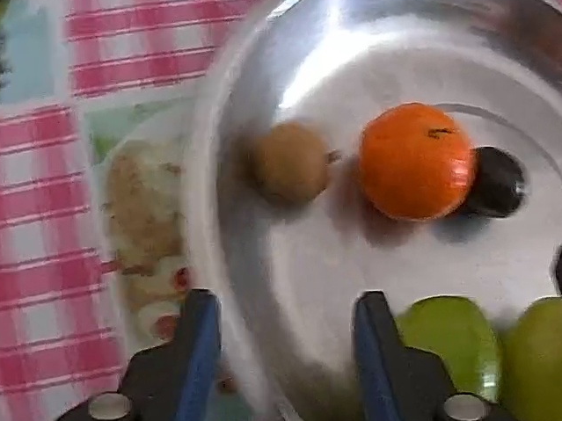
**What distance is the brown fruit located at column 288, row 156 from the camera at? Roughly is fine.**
about 17 cm

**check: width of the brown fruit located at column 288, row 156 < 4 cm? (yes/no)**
yes

